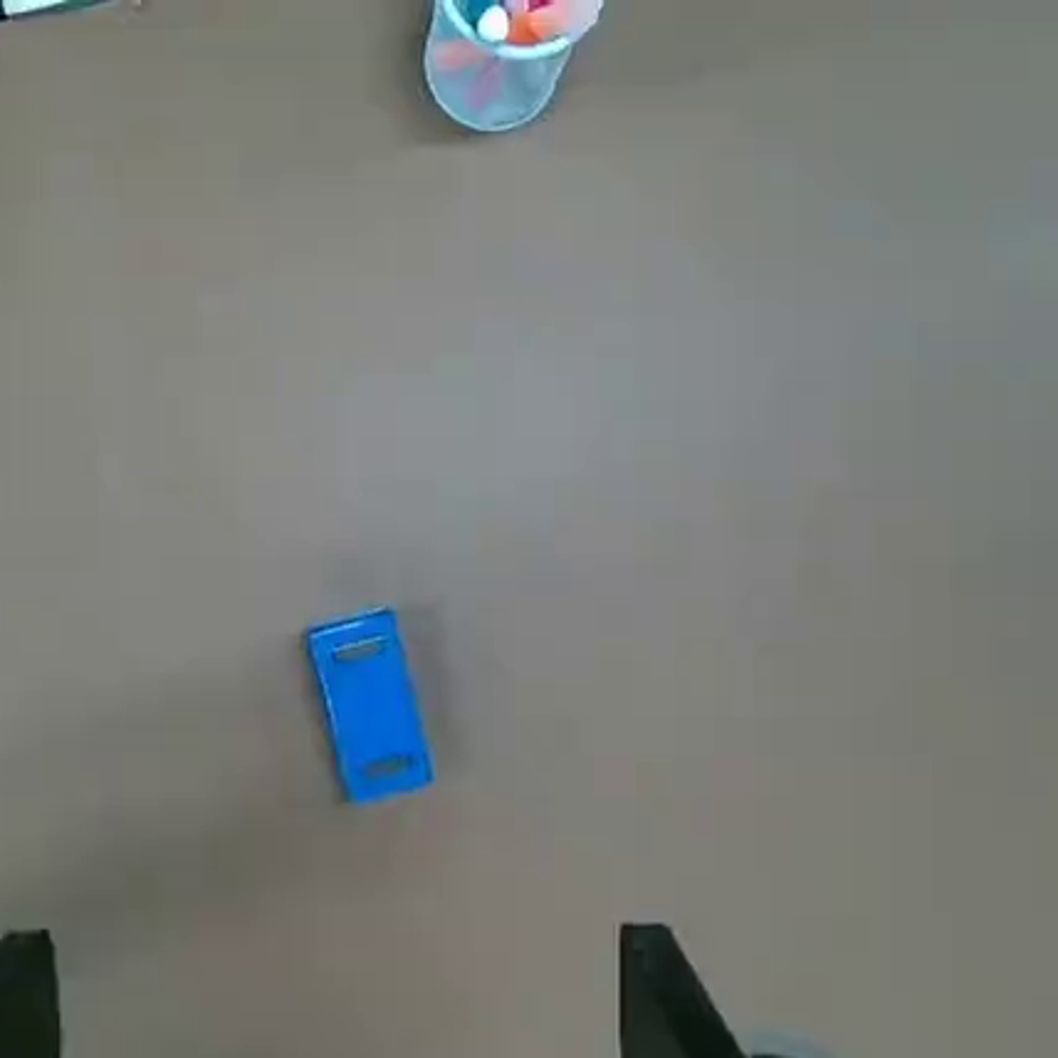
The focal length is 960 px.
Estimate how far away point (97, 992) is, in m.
0.60
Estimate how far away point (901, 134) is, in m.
0.58
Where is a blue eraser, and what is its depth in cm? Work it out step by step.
Location: (359, 656)
Edges: (348, 619), (392, 794)
Apparent size = √((392 − 348)² + (794 − 619)²) = 180 px
Physical size ≈ 10.7 cm
Distance from the camera = focal length × physical size / apparent size = 960 × 10.7 / 180 = 57.1 cm
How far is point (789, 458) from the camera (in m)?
0.59
